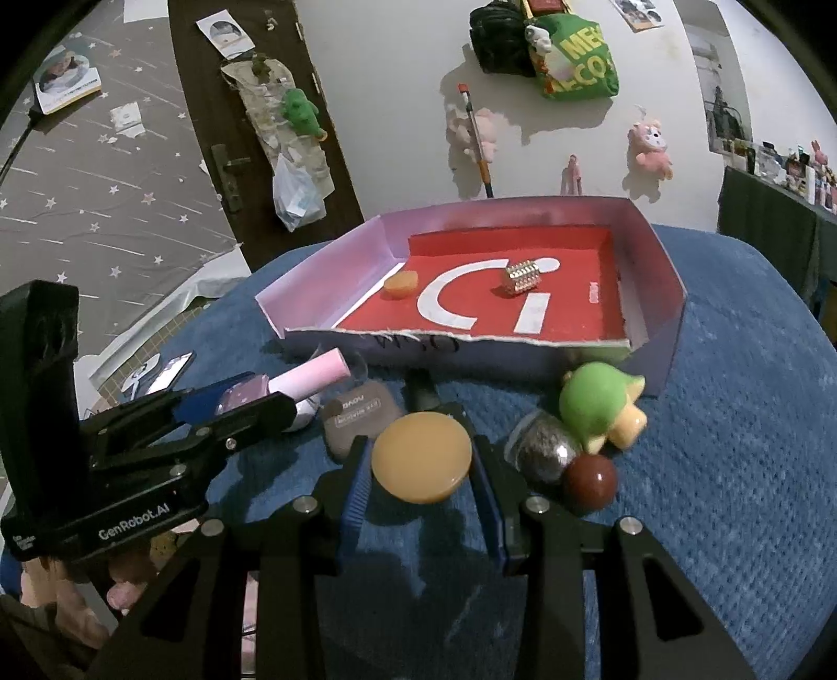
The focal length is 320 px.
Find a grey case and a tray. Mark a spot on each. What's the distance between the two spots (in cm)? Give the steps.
Grey case: at (359, 414), depth ≈ 18.9 cm
Tray: at (649, 246), depth ≈ 18.3 cm
Difference across the image ≈ 23.9 cm
Depth difference = 18.9 − 18.3 = 0.6 cm
Straight-line distance = √(difference across the image² + depth difference²) = √(23.9² + 0.6²) = 23.9 cm
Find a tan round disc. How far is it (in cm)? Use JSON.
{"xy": [421, 456], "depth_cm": 11.3}
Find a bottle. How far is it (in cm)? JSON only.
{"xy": [309, 378], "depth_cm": 15.3}
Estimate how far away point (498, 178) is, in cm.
122.3
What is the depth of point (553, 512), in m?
0.074
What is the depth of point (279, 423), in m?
0.140
